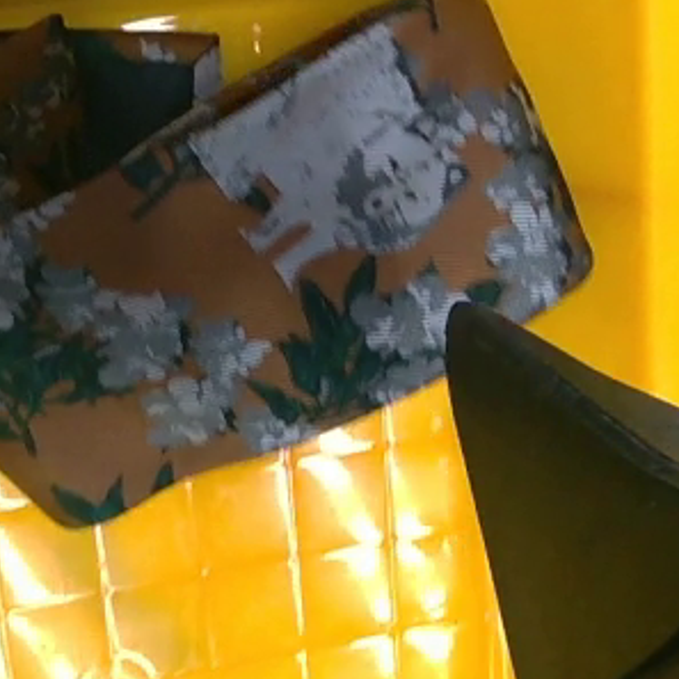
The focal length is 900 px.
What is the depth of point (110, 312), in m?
0.163
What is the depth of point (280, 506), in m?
0.232
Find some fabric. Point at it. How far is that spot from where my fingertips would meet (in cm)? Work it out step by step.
Where the fingertips would meet: at (177, 321), depth ≈ 14.9 cm
Fabric: at (161, 277), depth ≈ 16.2 cm
Forward = object depth - fingertip depth = 16.2 - 14.9 = 1.3 cm
Right of the fingertips ≈ -0.4 cm
Down from the fingertips ≈ -0.6 cm
Total distance = √(forward² + right² + down²) = √(1.3² + (-0.4)² + (-0.6)²) = 1.5 cm
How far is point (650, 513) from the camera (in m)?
0.080
